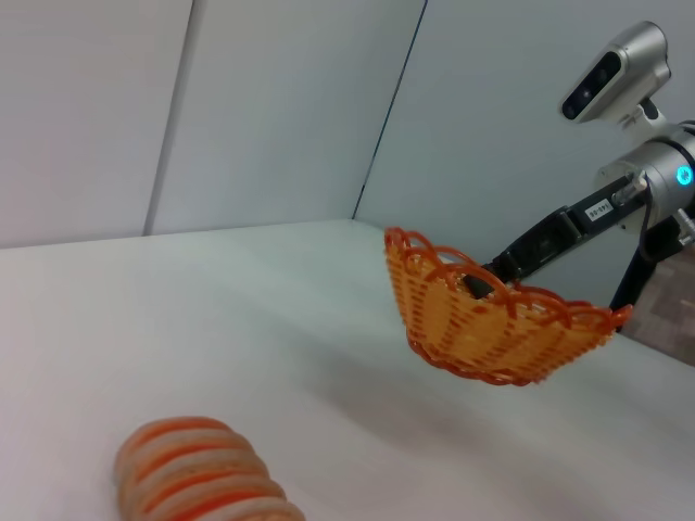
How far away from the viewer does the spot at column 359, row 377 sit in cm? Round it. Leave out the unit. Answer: 47
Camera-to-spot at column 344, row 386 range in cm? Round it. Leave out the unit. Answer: 44
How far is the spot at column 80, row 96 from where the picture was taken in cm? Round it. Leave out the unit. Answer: 50
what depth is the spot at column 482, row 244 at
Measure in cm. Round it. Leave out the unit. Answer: 88
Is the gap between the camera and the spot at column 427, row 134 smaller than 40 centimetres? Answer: no
